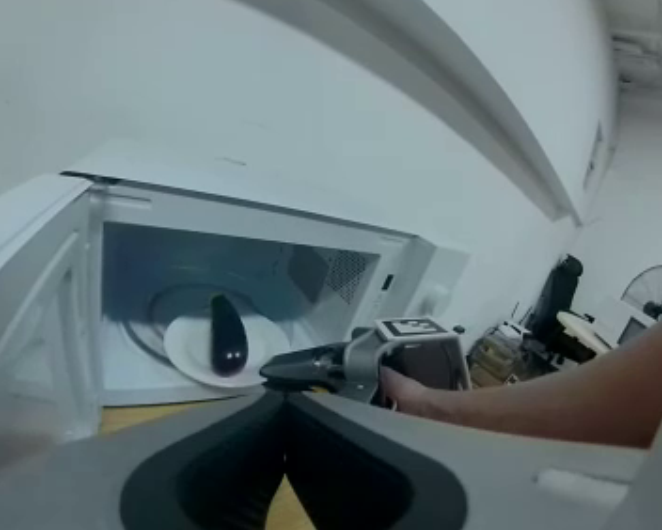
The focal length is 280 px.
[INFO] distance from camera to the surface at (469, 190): 45.9 inches
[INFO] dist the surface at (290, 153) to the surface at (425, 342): 22.4 inches
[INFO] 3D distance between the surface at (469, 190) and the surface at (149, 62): 47.6 inches
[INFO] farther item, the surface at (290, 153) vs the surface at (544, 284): the surface at (544, 284)
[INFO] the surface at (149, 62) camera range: 15.8 inches
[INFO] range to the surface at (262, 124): 23.1 inches
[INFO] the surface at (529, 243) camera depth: 75.8 inches
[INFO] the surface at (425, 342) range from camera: 9.3 inches
